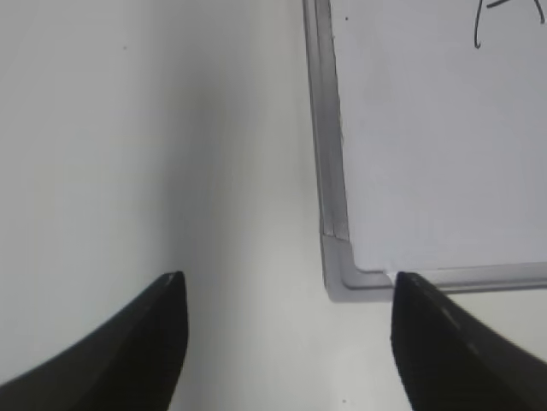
Operator: Need the farther of the spot at pixel [522, 397] and the spot at pixel [191, 62] from the camera.
a) the spot at pixel [522, 397]
b) the spot at pixel [191, 62]
Robot: b
Operator: What is the depth value of the spot at pixel [430, 169]?
a) 0.21 meters
b) 0.30 meters
c) 0.14 meters
Robot: b
Operator: I'd like the distance from the camera to the spot at pixel [81, 150].
a) 0.20 meters
b) 0.49 meters
c) 0.31 meters
Robot: c
